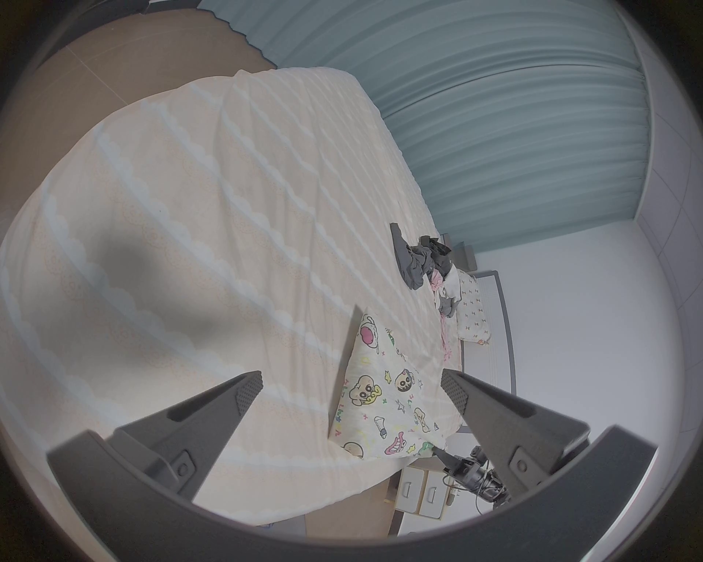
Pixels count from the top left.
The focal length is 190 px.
Is pixel (x=326, y=355) more distant from the camera than 21 inches? (yes/no)
Answer:
no
Is pixel (x=297, y=158) more distant from the camera than 24 inches? (yes/no)
Answer:
no
Is pixel (x=397, y=375) more distant from the camera than 6 inches? (yes/no)
Answer:
yes
Is pixel (x=484, y=204) more distant from the camera than 94 inches? (yes/no)
Answer:
no
Is pixel (x=202, y=264) more distant from the camera than 10 inches? (yes/no)
Answer:
no
Is pixel (x=480, y=243) more distant from the camera than 48 inches? (yes/no)
Answer:
yes
Depth estimate for pixel (x=431, y=355), please.
Answer:
Close to 25.9 inches.
